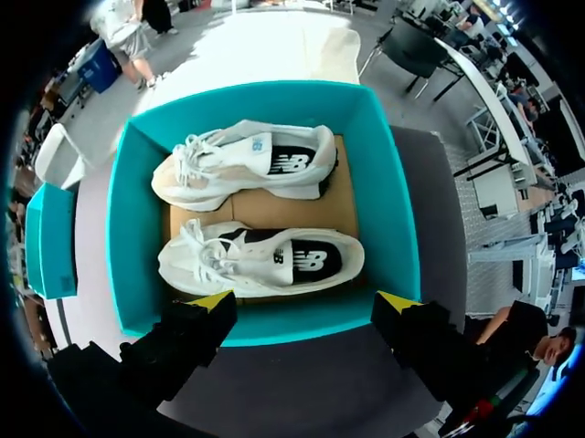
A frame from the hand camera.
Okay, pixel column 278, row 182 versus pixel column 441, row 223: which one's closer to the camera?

pixel column 278, row 182

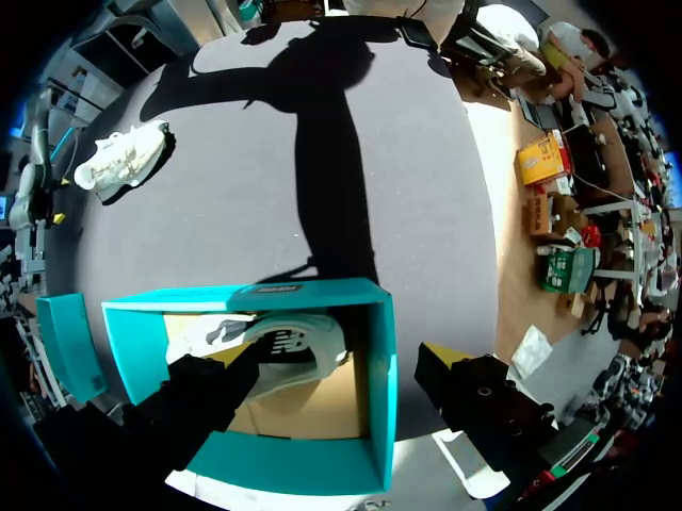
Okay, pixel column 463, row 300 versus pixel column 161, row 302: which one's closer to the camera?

pixel column 161, row 302

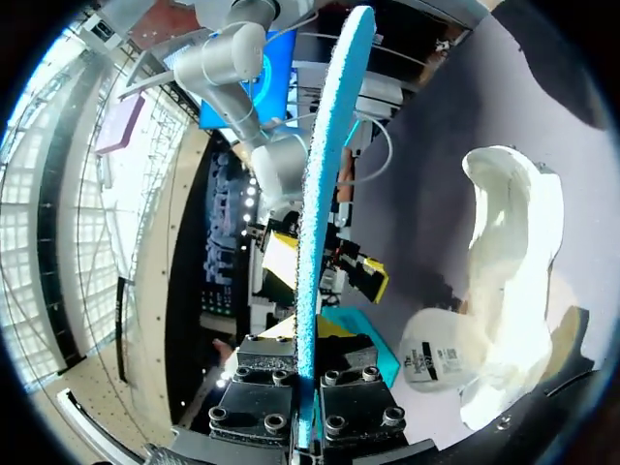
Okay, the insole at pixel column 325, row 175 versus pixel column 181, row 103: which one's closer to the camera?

the insole at pixel column 325, row 175

